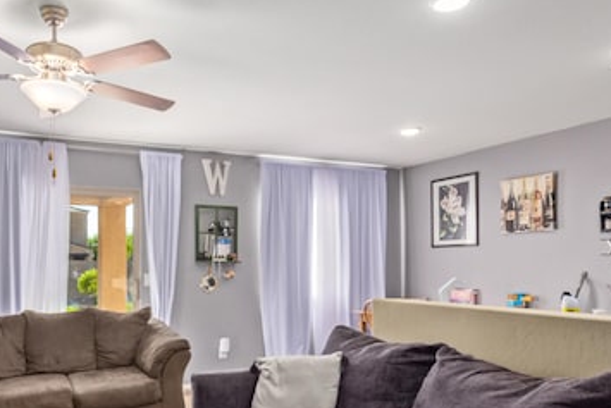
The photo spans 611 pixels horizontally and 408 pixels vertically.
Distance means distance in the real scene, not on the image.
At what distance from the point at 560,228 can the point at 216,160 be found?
127 inches

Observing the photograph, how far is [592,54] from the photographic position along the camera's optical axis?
3.23m

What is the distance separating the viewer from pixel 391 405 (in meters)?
2.09

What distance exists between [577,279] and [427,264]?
169 cm

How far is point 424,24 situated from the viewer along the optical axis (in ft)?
8.74

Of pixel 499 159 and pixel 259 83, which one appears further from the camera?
pixel 499 159

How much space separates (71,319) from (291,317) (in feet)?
8.29

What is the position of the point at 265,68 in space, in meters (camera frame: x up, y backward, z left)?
(0.80, -3.08, 0.25)

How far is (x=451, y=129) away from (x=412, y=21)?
231 cm

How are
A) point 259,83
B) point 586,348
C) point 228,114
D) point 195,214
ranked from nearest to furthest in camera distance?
point 586,348 → point 259,83 → point 228,114 → point 195,214

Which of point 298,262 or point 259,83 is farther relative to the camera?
point 298,262

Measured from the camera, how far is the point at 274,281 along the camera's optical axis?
18.0 ft

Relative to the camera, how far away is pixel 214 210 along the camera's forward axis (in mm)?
5269

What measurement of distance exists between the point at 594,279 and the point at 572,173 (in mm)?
916

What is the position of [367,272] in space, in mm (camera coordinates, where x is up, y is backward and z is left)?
(-820, -6106, -681)

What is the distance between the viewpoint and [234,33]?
102 inches

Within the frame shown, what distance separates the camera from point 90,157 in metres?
4.62

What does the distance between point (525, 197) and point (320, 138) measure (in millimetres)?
1959

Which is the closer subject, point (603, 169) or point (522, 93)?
point (522, 93)

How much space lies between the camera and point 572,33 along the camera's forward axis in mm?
2912

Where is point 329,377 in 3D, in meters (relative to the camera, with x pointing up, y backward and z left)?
(-0.79, -2.29, -0.10)

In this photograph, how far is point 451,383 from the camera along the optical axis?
1.91m

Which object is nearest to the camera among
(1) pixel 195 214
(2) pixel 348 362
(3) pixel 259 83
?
(2) pixel 348 362
